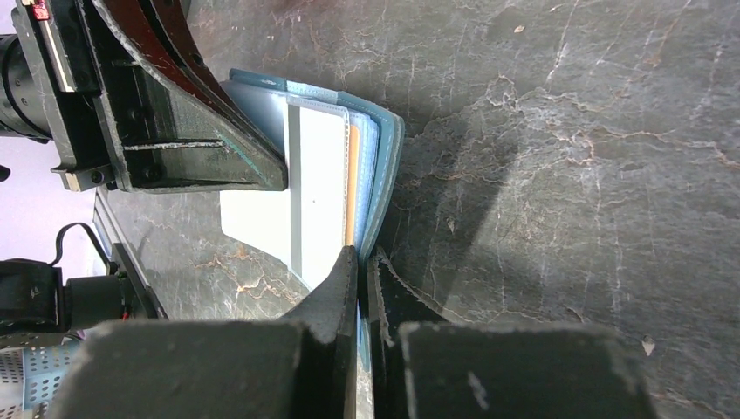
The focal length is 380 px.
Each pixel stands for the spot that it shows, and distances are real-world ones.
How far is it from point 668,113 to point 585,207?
0.107 feet

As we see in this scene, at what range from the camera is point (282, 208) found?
19.3cm

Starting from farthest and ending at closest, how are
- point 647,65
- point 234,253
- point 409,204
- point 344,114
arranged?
point 234,253 → point 409,204 → point 344,114 → point 647,65

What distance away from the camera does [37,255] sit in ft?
2.188

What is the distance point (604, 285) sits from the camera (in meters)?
0.113

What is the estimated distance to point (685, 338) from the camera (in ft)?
0.326

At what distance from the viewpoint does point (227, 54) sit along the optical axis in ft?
0.991

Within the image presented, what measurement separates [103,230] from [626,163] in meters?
0.740

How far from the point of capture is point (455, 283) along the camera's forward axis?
14.9cm

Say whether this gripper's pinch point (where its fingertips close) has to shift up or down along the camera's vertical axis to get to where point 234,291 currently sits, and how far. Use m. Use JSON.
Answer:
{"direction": "down", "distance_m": 0.044}

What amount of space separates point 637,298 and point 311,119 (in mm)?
130

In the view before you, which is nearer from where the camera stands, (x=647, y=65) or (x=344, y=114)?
(x=647, y=65)

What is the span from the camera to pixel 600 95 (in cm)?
11.5

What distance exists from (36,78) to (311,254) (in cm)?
14.5

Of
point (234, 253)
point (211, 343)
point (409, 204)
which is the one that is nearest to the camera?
point (211, 343)

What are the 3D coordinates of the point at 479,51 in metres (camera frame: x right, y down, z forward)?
(0.043, -0.061, 0.144)

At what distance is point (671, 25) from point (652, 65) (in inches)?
0.42

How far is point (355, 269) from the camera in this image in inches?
4.62

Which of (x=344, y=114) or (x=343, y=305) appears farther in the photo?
(x=344, y=114)

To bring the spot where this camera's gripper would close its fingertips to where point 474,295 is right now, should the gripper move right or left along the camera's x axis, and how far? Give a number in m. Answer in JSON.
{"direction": "right", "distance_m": 0.042}

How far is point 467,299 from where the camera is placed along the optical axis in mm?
145

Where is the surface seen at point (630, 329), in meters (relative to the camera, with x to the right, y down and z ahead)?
(0.076, 0.034, 0.108)

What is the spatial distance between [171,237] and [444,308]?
333mm

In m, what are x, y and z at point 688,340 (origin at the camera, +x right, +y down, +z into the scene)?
(0.085, 0.034, 0.099)

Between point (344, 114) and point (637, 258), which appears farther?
point (344, 114)

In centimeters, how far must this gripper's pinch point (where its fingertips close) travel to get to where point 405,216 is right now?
3.0

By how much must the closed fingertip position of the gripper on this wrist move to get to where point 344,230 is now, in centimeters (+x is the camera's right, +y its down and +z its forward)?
(-0.8, -0.9, 0.3)
